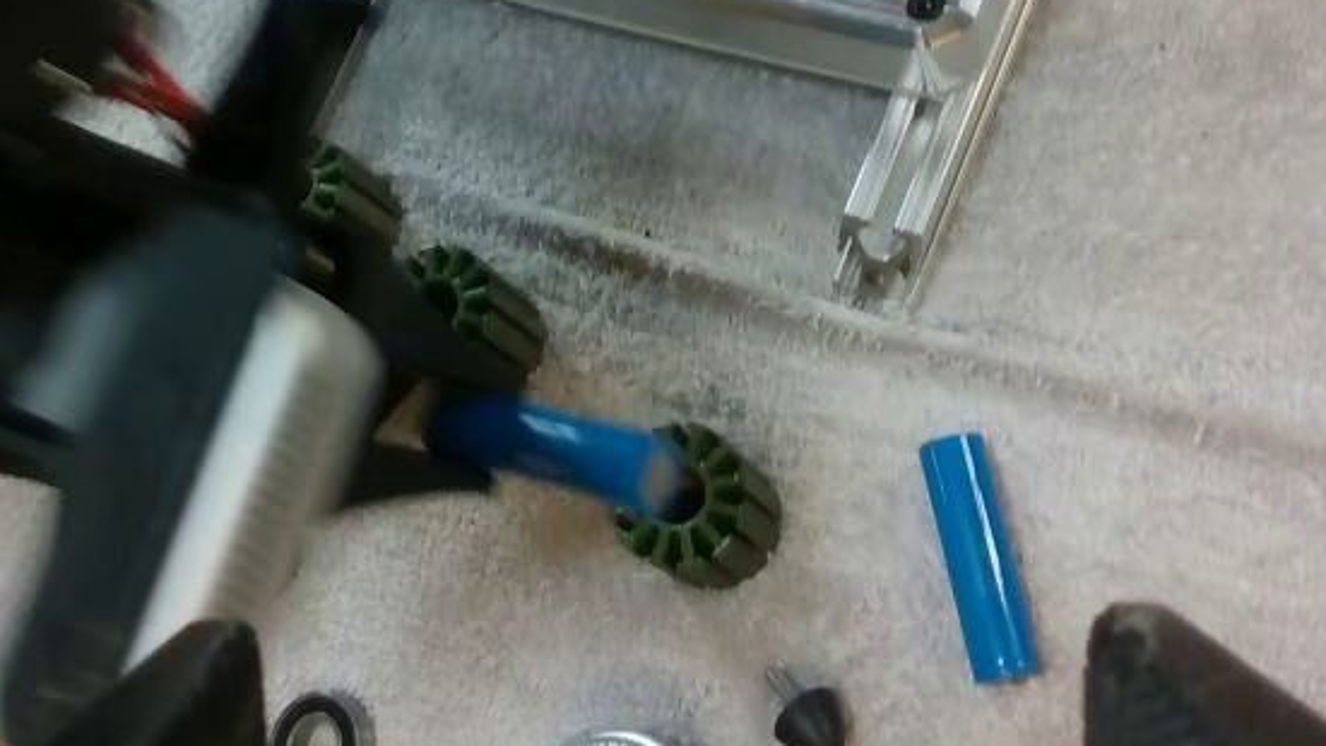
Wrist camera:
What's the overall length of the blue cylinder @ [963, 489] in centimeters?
6.5 centimeters
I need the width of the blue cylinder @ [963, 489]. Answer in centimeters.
1.8 centimeters
